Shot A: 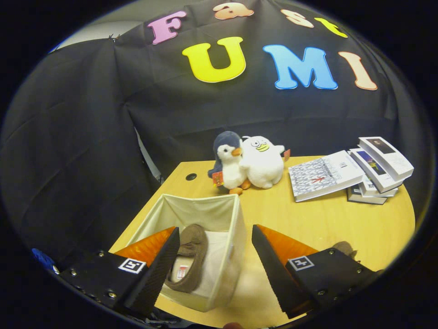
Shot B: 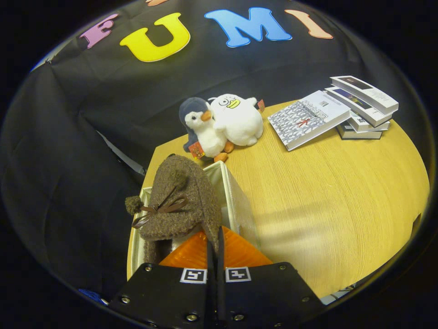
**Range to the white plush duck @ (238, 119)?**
40.6 cm.

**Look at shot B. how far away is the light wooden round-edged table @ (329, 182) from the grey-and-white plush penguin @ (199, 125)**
37.9 cm.

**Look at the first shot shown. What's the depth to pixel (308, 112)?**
59.9 cm.

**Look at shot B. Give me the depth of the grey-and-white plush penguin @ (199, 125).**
40.0 cm.

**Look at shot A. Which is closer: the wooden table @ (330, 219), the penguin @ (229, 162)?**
The wooden table.

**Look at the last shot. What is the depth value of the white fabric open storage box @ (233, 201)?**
19.8 cm.

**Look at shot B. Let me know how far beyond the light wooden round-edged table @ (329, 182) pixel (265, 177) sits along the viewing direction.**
9.2 cm.

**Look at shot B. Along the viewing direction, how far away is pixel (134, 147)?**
82.8 cm.

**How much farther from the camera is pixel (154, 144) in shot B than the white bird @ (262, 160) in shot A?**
36.8 cm.

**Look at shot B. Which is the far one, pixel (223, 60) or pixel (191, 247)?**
Pixel (223, 60).

